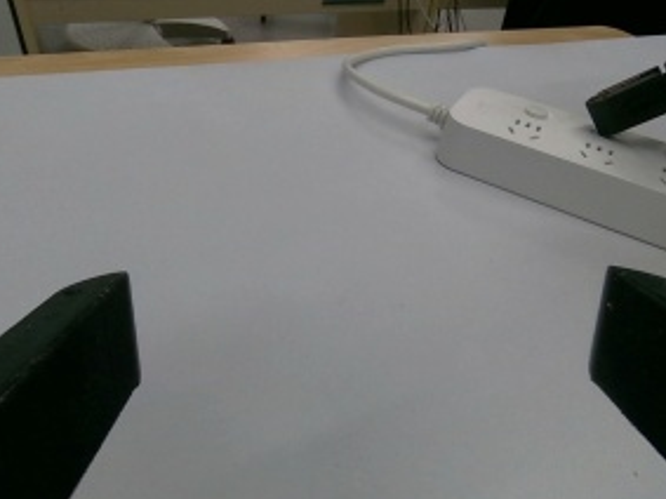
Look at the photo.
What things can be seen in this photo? A white power strip with a cable, a dark object by its sockets, a pale tabletop with a wooden edge, and two gripper jaws.
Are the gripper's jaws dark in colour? Yes, they are dark.
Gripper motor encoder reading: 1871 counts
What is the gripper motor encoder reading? The gripper motor encoder reads 1871 counts.
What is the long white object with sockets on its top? A power strip.
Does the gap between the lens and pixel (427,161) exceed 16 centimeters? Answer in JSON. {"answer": true}
